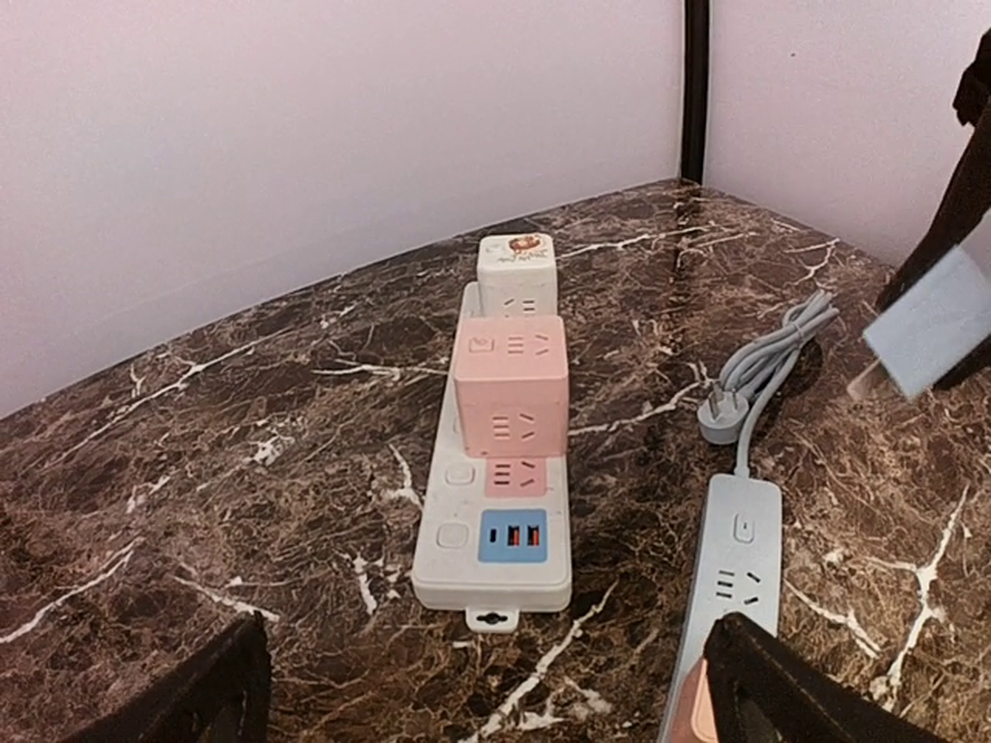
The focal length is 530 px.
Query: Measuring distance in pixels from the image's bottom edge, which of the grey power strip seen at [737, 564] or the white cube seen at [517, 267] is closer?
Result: the grey power strip
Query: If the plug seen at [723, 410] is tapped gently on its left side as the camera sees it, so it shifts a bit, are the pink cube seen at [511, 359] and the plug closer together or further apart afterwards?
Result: further apart
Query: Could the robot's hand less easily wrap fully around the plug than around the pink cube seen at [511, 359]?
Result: no
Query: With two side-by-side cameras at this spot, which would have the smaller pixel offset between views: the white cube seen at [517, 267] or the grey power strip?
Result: the white cube
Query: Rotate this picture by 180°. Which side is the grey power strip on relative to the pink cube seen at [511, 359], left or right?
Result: left
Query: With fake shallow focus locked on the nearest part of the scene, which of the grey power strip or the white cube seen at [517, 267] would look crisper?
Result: the grey power strip
